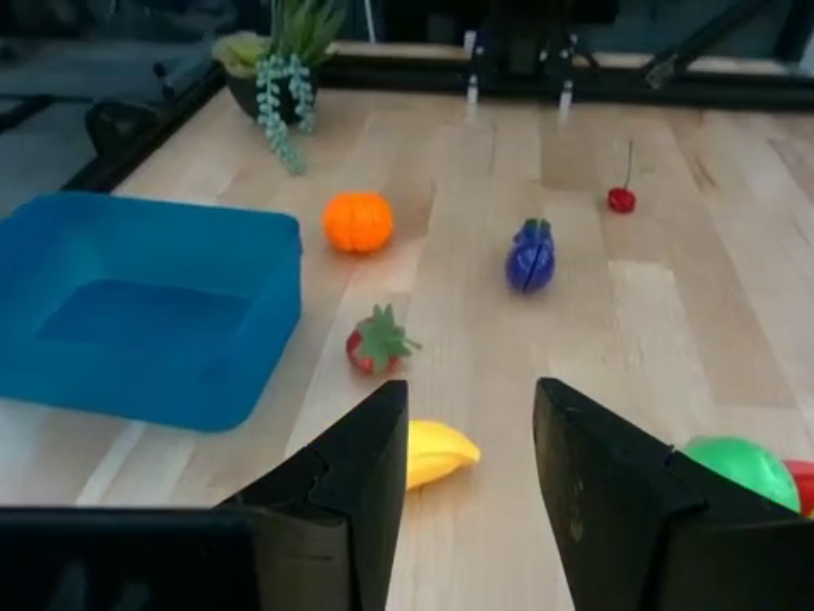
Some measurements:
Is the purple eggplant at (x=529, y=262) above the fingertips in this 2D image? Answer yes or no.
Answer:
yes
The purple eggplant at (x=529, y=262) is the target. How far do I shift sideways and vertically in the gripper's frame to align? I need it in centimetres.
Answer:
right: 5.9cm; down: 3.9cm
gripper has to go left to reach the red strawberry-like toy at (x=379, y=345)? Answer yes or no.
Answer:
yes
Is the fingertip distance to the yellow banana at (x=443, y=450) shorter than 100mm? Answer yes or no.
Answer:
no
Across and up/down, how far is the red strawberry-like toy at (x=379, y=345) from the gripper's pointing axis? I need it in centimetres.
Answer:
left: 3.7cm; down: 7.0cm
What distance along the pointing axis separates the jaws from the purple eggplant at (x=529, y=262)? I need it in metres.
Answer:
0.259m
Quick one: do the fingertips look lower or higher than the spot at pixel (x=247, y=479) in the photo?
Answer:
higher
